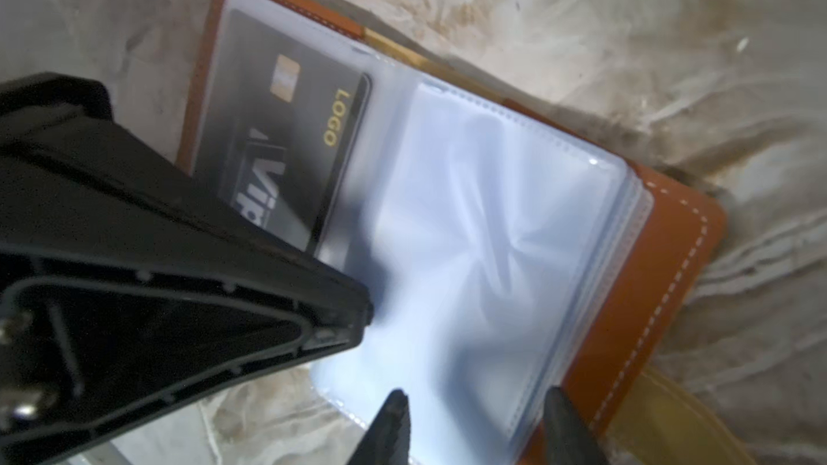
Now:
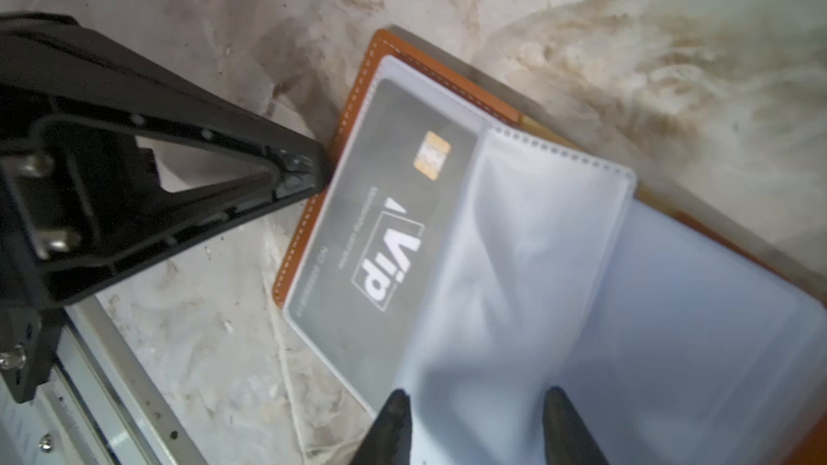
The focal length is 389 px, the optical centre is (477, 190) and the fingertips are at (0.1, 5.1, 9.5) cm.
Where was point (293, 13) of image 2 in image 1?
out of view
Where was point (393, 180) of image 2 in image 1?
[252, 109]
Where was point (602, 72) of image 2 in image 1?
out of view
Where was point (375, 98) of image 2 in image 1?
[227, 31]
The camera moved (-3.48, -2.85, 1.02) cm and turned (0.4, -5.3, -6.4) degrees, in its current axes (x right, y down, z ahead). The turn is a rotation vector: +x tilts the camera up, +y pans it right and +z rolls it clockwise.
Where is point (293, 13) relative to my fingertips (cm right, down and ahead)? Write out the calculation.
Same point in image 1: out of view, so can't triangulate
Estimated depth ≈ 14.4 cm
Right of the camera ≈ -6.8 cm
Down from the camera ≈ -6.1 cm
Offset = (right, down, depth) - fingertips = (-6.8, -6.1, 14.4) - (0.1, 5.1, 9.5) = (-6.9, -11.2, 4.9) cm
Is that point where the fingertips would close? no
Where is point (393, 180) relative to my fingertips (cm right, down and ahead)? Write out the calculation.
Same point in image 1: (252, 109)
Lens distortion: small
Corrected for the turn = (252, 109) rotated by (-0.4, 5.3, 6.4) degrees = (308, 94)
Disparity in y = 94 - 180 = -86 px
Pixels from centre = 94 - 190 = -96 px
Depth = (focal length × move down - pixels from centre × move ahead) / disparity = (389 × (-2.85) - (-96) × 1.02) / (-86) = (-1108.65 - (-97.92)) / (-86) = -1010.73 / (-86) = 11.8 cm
Right of the camera = (x - centre x) × depth / focal length = (393 - 477) × 11.8 / 389 = -2.5 cm
Down from the camera = (y - centre y) × depth / focal length = (180 - 190) × 11.8 / 389 = -0.3 cm
Offset = (right, down, depth) - fingertips = (-2.5, -0.3, 11.8) - (0.1, 5.1, 9.5) = (-2.6, -5.4, 2.3) cm
Is that point where the fingertips would close? no
